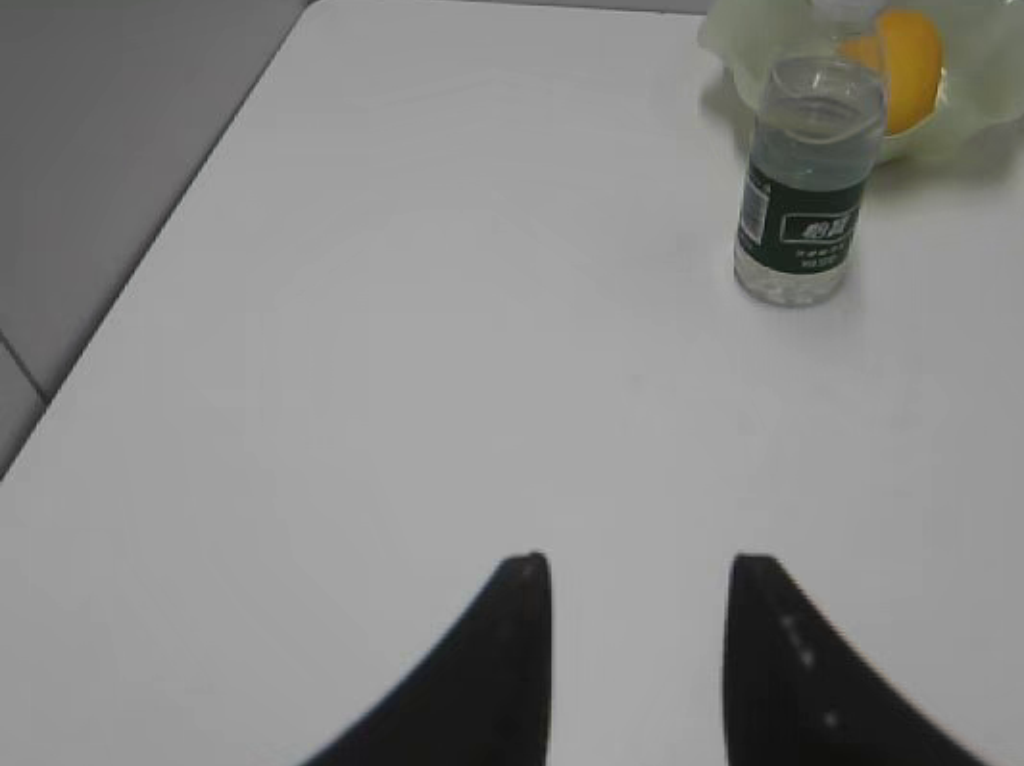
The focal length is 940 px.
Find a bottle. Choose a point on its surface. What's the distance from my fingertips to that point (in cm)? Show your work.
Where the fingertips would meet: pixel (635, 649), depth ≈ 12.0 cm
Bottle: pixel (821, 116), depth ≈ 41.6 cm
Ahead = object depth - fingertip depth = 41.6 - 12.0 = 29.6 cm
Right of the fingertips ≈ 8.8 cm
Down from the fingertips ≈ -14.7 cm
Straight-line distance = √(ahead² + right² + down²) = √(29.6² + 8.8² + (-14.7)²) = 34.2 cm
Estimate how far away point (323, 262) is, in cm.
51.2
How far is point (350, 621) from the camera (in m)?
0.372
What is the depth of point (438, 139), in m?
0.589
